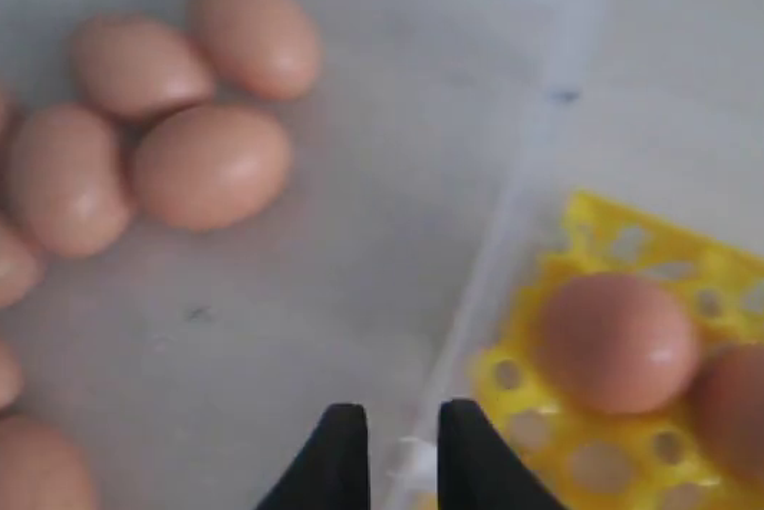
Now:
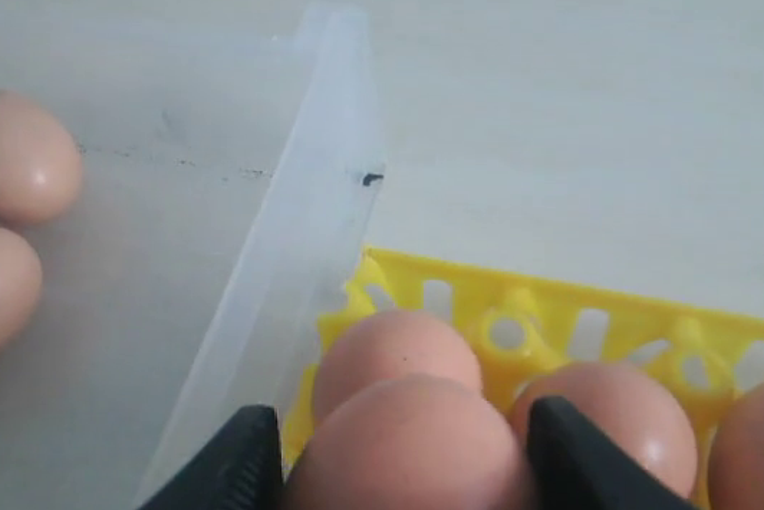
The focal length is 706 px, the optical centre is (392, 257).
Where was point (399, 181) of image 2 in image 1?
[601, 100]
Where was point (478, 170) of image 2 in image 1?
[679, 100]
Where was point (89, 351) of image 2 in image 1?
[314, 220]
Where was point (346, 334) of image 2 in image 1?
[584, 295]
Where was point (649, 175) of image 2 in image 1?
out of view
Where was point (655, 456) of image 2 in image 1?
out of view
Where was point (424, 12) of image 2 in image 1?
out of view
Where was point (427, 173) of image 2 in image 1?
[628, 95]
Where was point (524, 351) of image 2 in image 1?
[719, 322]
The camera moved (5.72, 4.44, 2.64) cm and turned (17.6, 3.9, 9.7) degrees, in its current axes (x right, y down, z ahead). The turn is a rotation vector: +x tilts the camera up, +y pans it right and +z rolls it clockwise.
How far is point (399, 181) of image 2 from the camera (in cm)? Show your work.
Match in image 1: (601, 100)
Lens distortion: small
Corrected for the turn = (601, 100) rotated by (-17.6, -3.9, -9.7) degrees = (535, 292)
Parallax in x = 535 - 399 = 136 px
Pixels from centre = 535 - 392 = 143 px
Depth = (focal length * move right - pixels from centre * move ahead) / parallax = (706 * 5.72 - 143 * 2.64) / 136 = (4038.32 - 377.52) / 136 = 3660.8 / 136 = 26.9 cm
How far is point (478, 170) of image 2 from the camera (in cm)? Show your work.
Match in image 1: (679, 100)
Lens distortion: small
Corrected for the turn = (679, 100) rotated by (-17.6, -3.9, -9.7) degrees = (606, 280)
Parallax in x = 606 - 478 = 128 px
Pixels from centre = 606 - 392 = 214 px
Depth = (focal length * move right - pixels from centre * move ahead) / parallax = (706 * 5.72 - 214 * 2.64) / 128 = (4038.32 - 564.96) / 128 = 3473.36 / 128 = 27.1 cm
